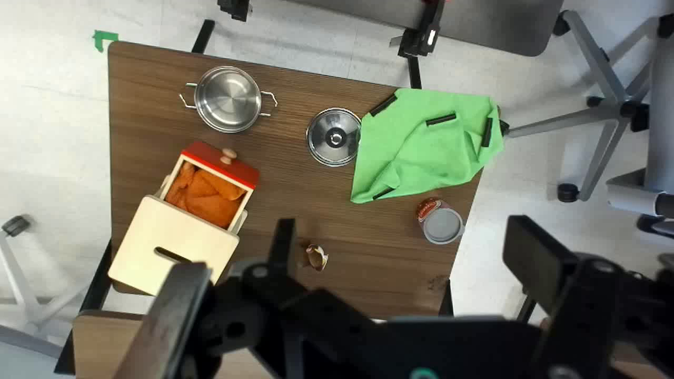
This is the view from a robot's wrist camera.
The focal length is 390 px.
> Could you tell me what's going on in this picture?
A robot's camera looks down on a brown wood-grain table holding a small metal pot, a lid, a green cloth, a can and a cream box with an open drawer of orange material.
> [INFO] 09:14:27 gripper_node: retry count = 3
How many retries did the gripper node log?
The gripper node logged 3 retries.
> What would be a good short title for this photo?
Tabletop Seen From a Robot
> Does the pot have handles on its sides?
Yes, two of them.
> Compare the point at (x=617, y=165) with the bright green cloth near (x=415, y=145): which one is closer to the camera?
the bright green cloth near (x=415, y=145)
